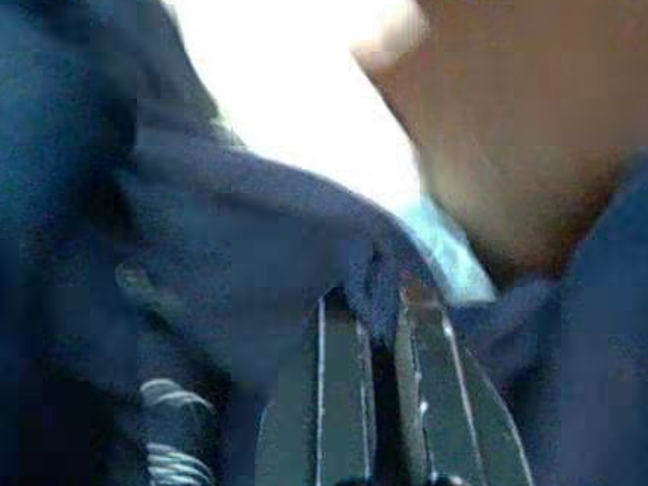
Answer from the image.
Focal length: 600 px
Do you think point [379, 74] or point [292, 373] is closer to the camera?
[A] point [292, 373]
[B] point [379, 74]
A
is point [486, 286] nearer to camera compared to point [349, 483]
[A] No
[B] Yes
A
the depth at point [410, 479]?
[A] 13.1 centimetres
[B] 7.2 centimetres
B
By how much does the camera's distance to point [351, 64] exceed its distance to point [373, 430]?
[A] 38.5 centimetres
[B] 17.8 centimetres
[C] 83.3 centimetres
B
